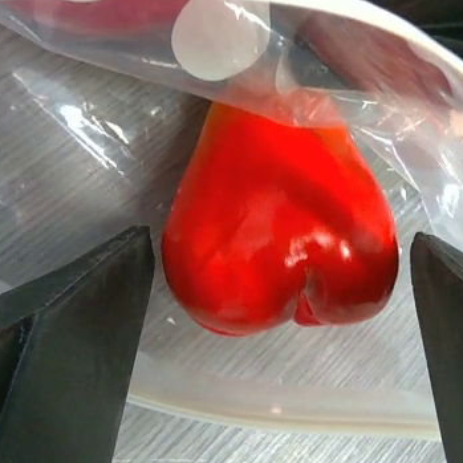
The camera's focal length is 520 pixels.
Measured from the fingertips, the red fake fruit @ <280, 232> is 0.02 metres away.
